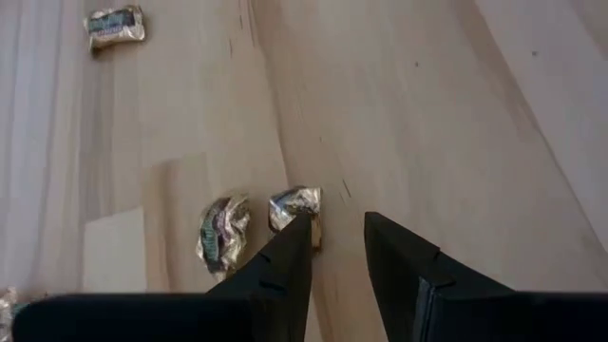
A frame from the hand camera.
To reach the gold wrapper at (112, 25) starting at the gold foil-wrapped candy at (226, 217), which would be the wrong way to move in the image, right or left?
(a) right (b) left
Answer: a
Once the image is turned upside down by a half-turn rotation, is the gold wrapper on the right or left of the gold foil-wrapped candy at (226, 217)?
(a) right (b) left
Answer: a
